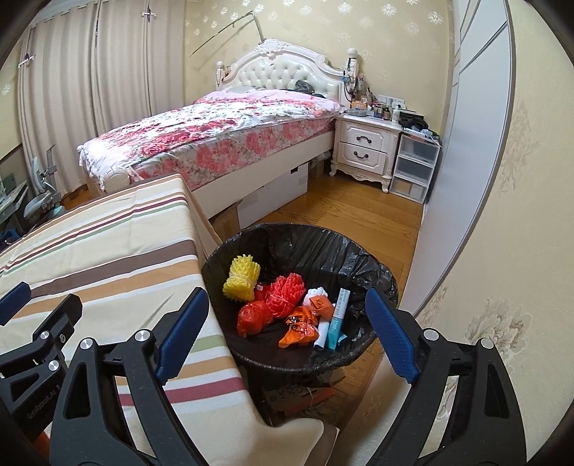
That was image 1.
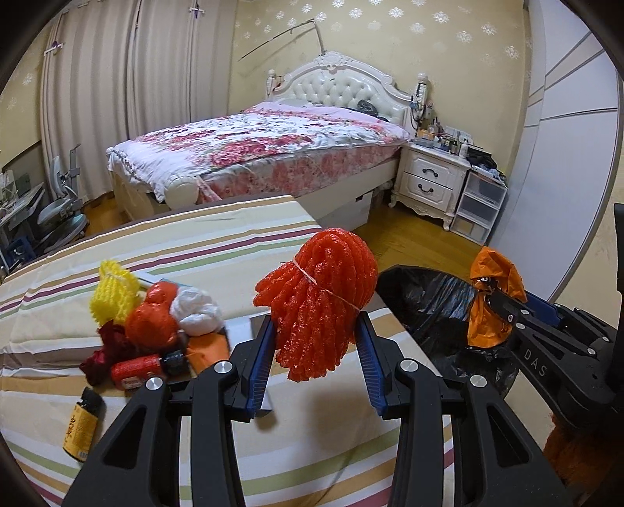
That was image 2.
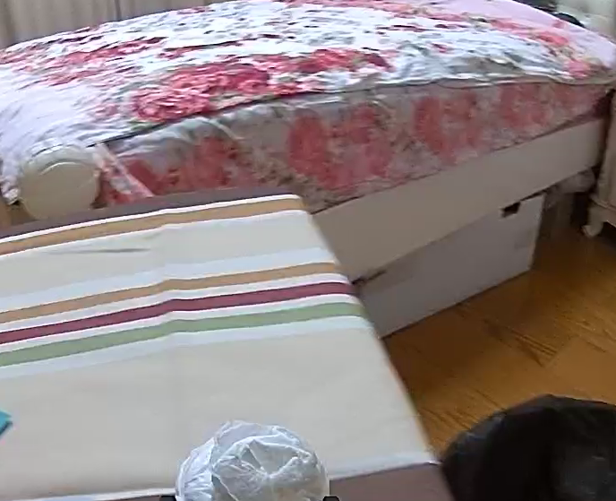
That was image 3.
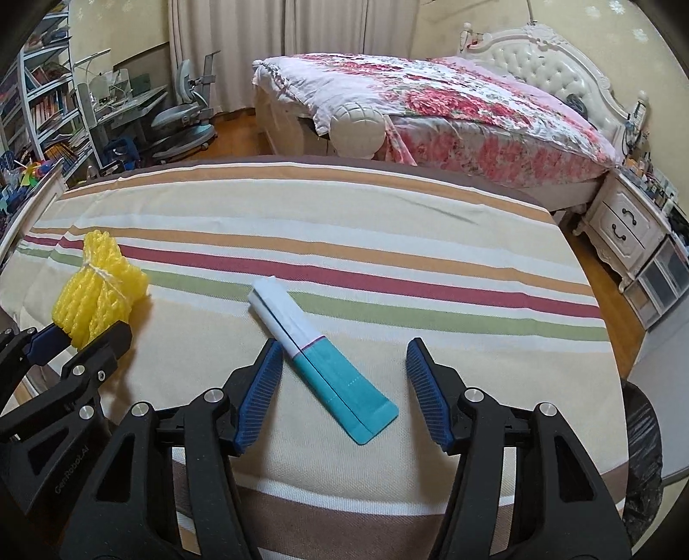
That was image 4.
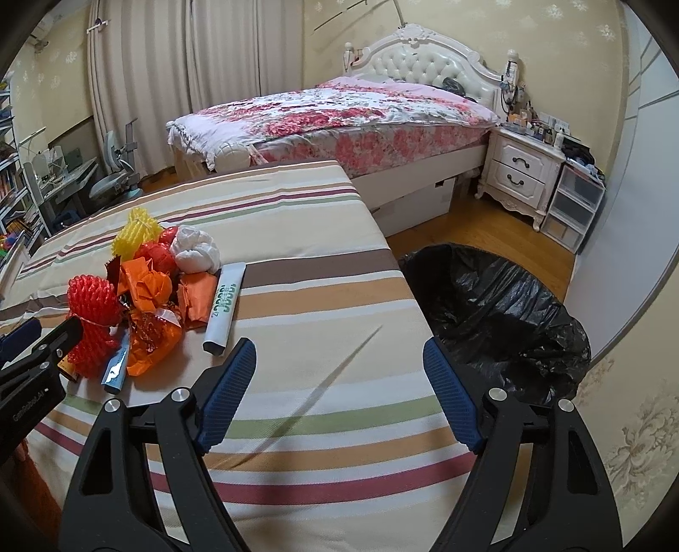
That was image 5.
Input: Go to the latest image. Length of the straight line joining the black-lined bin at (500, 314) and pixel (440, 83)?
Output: about 86.4 in
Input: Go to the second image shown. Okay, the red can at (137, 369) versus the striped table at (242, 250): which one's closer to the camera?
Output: the red can
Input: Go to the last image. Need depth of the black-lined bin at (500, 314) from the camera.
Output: about 12.4 in
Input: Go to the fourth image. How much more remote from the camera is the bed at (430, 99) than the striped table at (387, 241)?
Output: about 10.9 in
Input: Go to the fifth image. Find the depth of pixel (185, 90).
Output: about 71.3 in
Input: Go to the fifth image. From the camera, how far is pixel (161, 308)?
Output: about 5.8 in
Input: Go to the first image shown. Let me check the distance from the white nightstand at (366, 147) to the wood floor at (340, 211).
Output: about 23.5 in
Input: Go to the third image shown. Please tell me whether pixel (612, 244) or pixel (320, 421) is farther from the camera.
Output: pixel (612, 244)
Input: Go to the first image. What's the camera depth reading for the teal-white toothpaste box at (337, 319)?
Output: about 12.0 in
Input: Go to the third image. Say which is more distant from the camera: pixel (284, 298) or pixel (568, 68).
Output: pixel (568, 68)
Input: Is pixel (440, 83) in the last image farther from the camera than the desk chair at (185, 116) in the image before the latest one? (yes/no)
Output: yes
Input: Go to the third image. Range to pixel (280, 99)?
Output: about 30.4 in
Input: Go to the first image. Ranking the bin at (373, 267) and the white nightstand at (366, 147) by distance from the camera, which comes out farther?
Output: the white nightstand
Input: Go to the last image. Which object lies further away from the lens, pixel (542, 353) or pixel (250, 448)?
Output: pixel (542, 353)
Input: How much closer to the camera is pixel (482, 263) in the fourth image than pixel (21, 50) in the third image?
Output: 52.8 in
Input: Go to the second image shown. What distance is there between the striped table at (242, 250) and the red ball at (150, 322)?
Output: about 6.1 in
